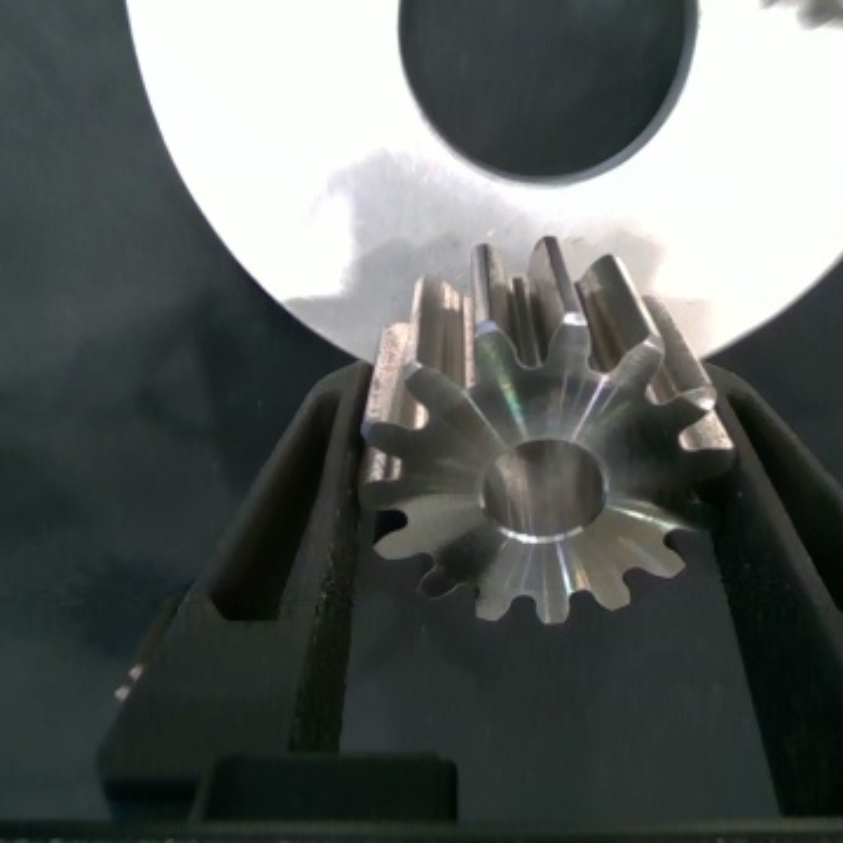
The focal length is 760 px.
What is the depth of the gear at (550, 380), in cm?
10.9
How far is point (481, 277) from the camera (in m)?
0.106
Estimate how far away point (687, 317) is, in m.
0.145
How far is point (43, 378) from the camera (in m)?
0.162
